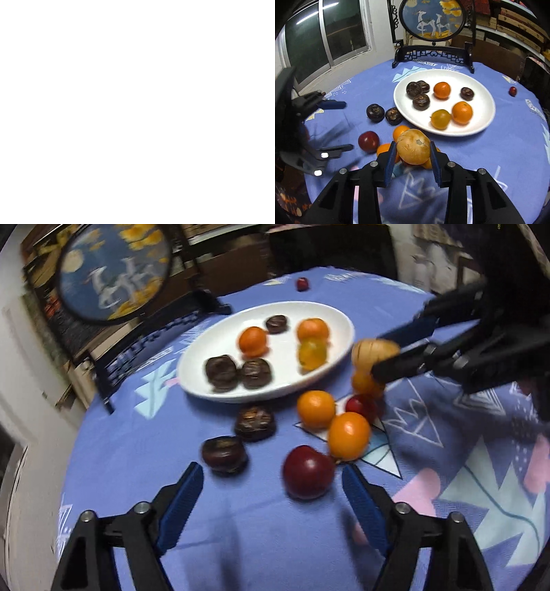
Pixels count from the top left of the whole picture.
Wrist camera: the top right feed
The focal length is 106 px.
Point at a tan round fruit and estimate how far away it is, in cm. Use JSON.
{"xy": [413, 149], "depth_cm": 10.7}
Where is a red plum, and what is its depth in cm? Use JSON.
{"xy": [368, 141], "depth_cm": 17.0}
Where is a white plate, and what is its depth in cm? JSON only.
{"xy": [481, 124], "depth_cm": 18.0}
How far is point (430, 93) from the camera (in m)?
0.283
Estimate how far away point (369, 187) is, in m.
0.050
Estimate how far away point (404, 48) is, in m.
0.456
